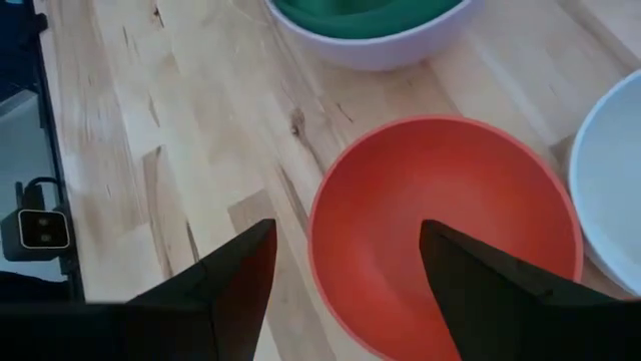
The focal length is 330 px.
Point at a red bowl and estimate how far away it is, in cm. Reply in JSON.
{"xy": [439, 166], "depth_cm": 24.1}
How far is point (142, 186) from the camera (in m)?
0.354
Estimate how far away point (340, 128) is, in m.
0.301
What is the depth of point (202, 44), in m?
0.374
